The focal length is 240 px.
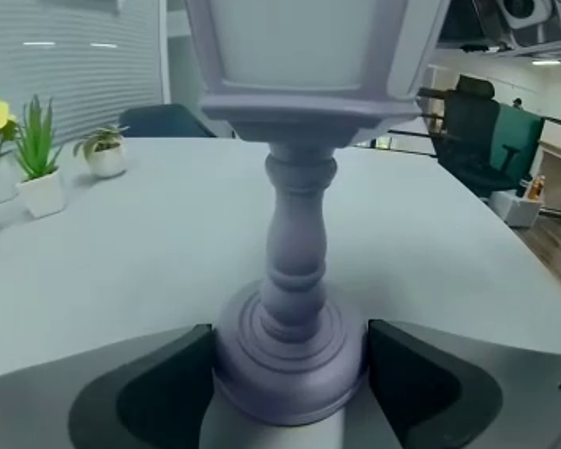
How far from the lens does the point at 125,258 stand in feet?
0.56

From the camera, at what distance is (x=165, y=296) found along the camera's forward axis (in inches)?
5.65

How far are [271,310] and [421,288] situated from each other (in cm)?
11.2

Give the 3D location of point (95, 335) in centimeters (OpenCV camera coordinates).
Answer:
(-10.6, 6.6, 11.3)

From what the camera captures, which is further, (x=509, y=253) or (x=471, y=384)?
(x=509, y=253)

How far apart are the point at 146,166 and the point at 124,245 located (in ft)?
0.75

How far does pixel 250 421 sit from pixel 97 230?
0.709 feet

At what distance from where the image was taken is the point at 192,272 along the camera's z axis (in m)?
0.16

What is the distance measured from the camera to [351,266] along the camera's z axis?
0.558ft

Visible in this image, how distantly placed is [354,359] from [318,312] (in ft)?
0.09

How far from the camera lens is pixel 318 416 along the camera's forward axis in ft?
0.27

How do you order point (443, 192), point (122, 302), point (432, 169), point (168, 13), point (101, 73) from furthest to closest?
point (168, 13) → point (101, 73) → point (432, 169) → point (443, 192) → point (122, 302)

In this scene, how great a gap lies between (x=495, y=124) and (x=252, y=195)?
2.02 meters

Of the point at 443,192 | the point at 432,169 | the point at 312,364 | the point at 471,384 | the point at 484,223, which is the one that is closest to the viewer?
the point at 471,384

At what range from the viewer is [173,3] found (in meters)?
1.35

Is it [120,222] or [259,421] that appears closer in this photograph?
[259,421]

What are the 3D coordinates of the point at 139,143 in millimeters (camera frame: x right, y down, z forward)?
(-353, -197, 526)

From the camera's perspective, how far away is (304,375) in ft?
0.27

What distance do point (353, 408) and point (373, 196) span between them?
0.23 metres

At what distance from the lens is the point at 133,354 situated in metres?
0.06

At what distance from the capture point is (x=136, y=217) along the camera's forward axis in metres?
0.22

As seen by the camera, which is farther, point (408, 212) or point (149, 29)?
point (149, 29)

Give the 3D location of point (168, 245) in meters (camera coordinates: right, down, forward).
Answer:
(-0.092, 0.018, 0.187)
